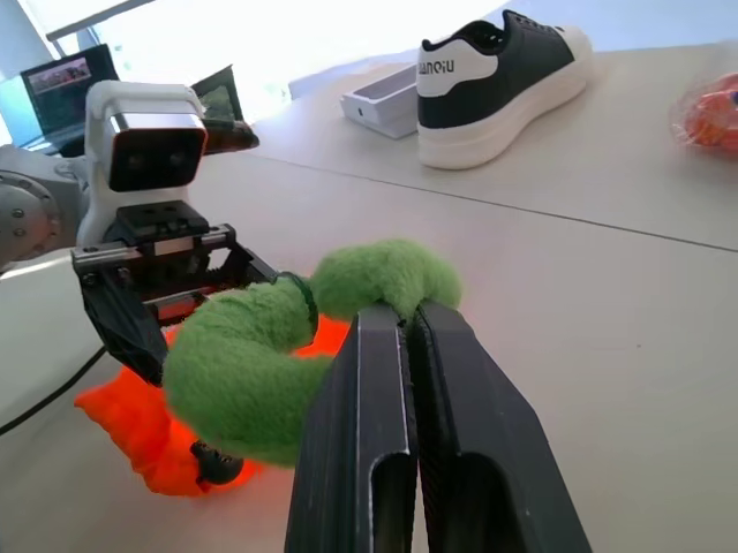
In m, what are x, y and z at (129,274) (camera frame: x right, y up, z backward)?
(-0.106, 0.000, -0.206)

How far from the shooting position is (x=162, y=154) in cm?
20.6

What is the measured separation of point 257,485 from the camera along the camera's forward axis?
0.226m

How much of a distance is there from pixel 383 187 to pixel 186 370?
1.244 ft

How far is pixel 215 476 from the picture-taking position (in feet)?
0.675

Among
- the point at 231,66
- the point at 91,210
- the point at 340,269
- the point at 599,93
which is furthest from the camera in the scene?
the point at 231,66

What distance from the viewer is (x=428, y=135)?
1.416 ft

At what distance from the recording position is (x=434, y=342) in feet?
0.252

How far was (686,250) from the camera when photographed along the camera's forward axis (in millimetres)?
272

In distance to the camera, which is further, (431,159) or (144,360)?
(431,159)

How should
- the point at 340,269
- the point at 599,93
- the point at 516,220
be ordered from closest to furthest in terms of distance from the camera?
the point at 340,269 < the point at 516,220 < the point at 599,93

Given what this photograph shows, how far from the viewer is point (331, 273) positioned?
0.370ft

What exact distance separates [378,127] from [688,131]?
0.309 metres

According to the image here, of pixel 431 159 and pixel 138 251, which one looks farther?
pixel 431 159

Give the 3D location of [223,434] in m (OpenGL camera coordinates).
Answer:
(-0.028, -0.032, -0.091)

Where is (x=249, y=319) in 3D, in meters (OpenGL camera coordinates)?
(-0.027, -0.011, -0.110)

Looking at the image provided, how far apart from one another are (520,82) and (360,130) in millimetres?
240

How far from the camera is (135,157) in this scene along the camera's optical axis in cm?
19.9

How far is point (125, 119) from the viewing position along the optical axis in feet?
0.616

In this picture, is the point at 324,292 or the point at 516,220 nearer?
the point at 324,292

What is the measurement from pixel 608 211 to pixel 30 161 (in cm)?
37.5

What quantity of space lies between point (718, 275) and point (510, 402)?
256mm

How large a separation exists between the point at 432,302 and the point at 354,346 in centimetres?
2.7
